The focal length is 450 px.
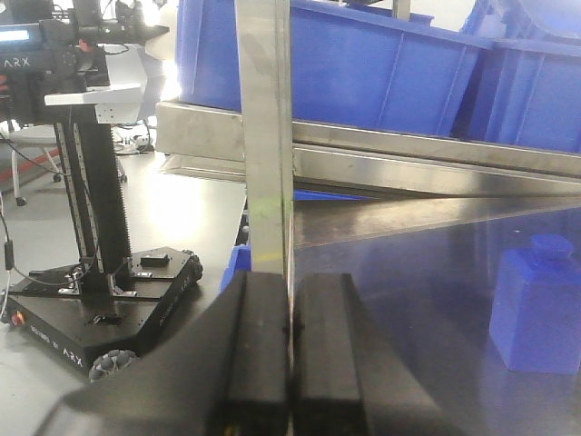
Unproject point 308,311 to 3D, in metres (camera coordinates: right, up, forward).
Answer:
(0.006, -0.024, 0.095)

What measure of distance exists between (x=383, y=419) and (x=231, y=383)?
0.078ft

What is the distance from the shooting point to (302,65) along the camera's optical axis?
66.5 centimetres

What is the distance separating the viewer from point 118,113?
3.891 ft

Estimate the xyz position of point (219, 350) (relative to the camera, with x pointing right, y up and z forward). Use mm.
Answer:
(-11, -27, 79)

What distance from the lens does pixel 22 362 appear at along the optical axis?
1416 millimetres

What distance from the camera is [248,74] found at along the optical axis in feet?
1.771

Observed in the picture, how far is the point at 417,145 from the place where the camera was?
0.651m

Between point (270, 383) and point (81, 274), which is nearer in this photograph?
point (270, 383)

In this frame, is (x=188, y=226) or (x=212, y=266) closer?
(x=212, y=266)

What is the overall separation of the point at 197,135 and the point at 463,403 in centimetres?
48.4

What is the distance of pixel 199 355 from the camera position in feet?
0.251

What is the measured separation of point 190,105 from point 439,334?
18.36 inches

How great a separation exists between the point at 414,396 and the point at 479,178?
0.620m

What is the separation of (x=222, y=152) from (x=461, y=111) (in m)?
0.423

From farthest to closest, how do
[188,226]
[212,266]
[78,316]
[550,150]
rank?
[188,226] > [212,266] > [78,316] > [550,150]

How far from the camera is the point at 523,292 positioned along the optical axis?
27.2cm

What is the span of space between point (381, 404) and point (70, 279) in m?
1.751

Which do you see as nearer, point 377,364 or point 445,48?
point 377,364

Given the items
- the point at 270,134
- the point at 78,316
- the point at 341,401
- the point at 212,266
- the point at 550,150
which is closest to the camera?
the point at 341,401

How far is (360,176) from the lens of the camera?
62.1 cm

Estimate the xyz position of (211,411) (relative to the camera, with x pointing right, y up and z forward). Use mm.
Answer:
(-9, -29, 61)

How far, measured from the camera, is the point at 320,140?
2.101 ft
